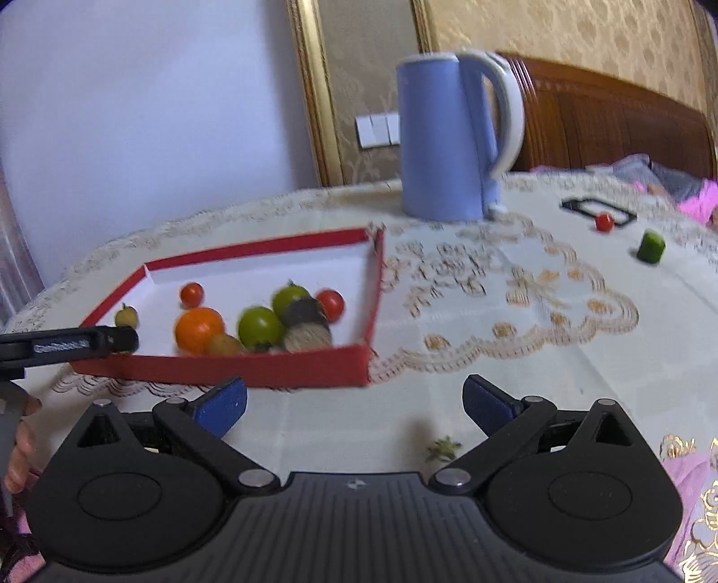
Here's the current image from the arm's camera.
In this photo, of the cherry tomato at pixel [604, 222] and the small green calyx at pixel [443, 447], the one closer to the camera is the small green calyx.
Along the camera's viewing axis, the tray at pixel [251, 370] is 204 millimeters out.
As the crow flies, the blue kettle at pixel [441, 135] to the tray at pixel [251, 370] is 348 millimeters.
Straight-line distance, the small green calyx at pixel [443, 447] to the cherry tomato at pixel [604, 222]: 371 millimeters.
